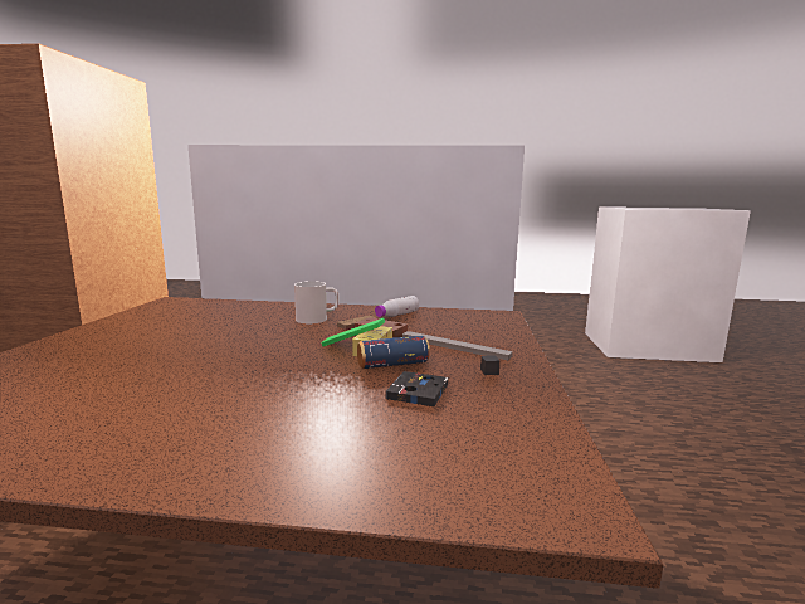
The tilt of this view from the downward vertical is 77°.
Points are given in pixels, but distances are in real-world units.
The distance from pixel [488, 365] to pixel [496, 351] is 0.104 m.
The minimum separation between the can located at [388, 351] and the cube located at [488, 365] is 0.098 m.
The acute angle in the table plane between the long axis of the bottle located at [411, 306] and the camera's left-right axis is 45°.
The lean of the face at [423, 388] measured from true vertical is 89°.
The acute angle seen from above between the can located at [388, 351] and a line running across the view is 18°.
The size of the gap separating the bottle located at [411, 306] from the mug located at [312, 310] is 0.097 m.
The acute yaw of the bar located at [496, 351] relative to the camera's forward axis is 58°.
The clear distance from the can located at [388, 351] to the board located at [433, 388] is 0.045 m.
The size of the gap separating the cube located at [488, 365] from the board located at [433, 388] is 0.086 m.
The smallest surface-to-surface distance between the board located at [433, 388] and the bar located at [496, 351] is 0.177 m.
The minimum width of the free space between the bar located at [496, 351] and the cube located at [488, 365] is 0.061 m.
